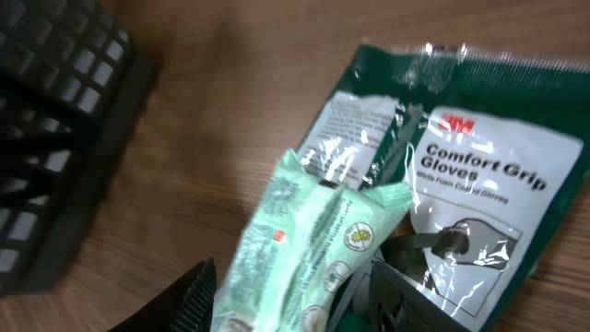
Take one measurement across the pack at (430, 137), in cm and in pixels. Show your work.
Real size ≈ 14.2 cm
Endpoints: (339, 81), (561, 218)
Size in pixels = √((561 − 339)² + (218 − 81)²) = 261 px
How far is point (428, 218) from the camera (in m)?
0.137
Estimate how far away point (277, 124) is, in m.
0.236
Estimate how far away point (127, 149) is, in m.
0.349
